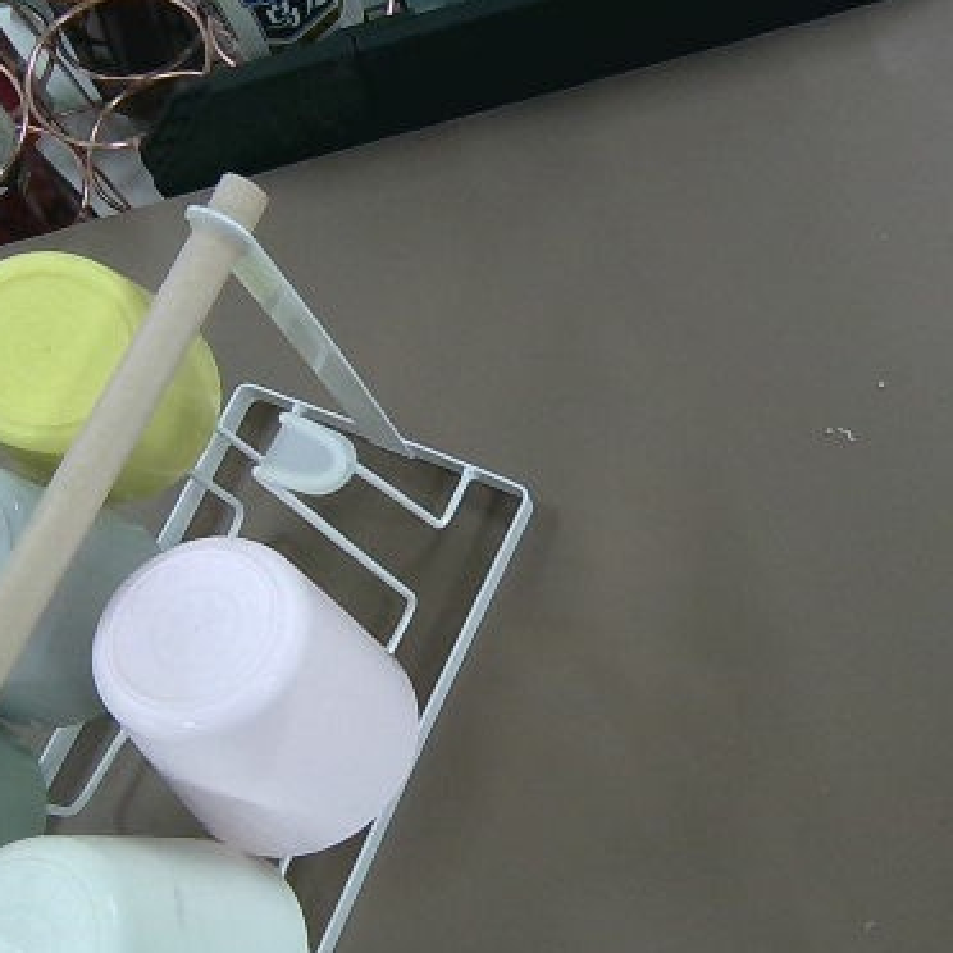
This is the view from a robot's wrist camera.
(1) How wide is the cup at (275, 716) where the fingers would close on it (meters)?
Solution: approximately 0.062 m
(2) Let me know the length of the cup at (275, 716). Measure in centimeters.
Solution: approximately 9.7 cm
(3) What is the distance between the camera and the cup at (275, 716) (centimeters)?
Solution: approximately 30.0 cm
